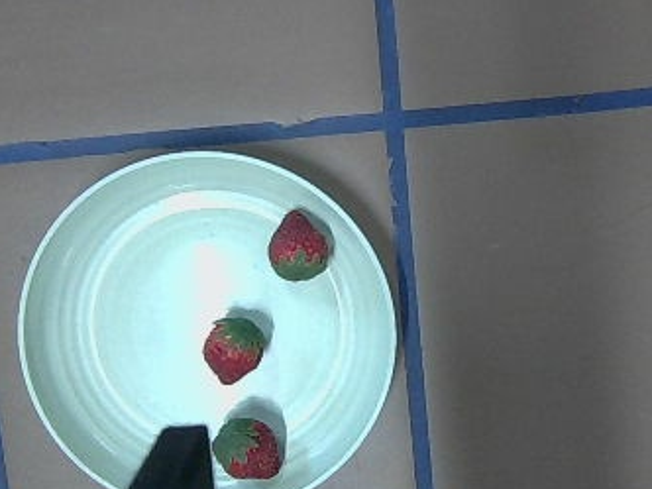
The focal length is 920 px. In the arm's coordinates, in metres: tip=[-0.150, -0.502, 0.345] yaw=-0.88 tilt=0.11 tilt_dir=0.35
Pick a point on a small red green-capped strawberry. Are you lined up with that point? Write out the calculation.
Small red green-capped strawberry: pixel (244, 446)
Going straight down, the gripper lands at: (433, 233)
Offset right in the image ~ -0.102 m
Offset up in the image ~ -0.108 m
Image right, in the arm's axes = (cos(yaw), sin(yaw)) = (cos(-0.88), sin(-0.88)) = (0.637, -0.771)
Image up, in the arm's axes = (-sin(yaw), cos(yaw)) = (0.771, 0.637)
Move = offset right * image right + offset up * image up = -0.102 * (0.637, -0.771) + (-0.108) * (0.771, 0.637) = (-0.148, 0.010) m
Goal = tip + move = (-0.150, -0.502) + (-0.148, 0.010) = (-0.298, -0.492) m
Length of the move = sqrt((-0.148)**2 + 0.010**2) = 0.148 m
Lined up (within 0.02 m)? 0.148 >= 0.02, so no
